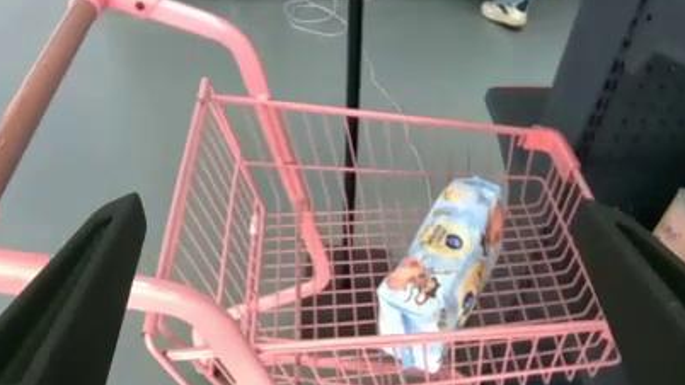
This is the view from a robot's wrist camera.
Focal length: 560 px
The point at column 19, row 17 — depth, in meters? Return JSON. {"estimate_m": 2.38}
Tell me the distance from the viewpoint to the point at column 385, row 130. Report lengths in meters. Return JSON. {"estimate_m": 1.92}
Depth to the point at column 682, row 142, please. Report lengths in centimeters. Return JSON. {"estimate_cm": 76}
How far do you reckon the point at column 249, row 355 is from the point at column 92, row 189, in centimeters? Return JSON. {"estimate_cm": 145}
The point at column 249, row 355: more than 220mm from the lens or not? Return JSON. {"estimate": true}
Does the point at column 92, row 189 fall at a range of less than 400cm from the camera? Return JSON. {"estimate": true}
